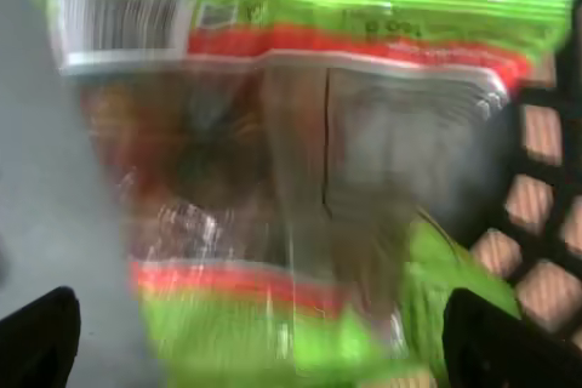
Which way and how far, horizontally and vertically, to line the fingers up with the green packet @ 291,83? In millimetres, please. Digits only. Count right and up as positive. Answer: [12, 42]
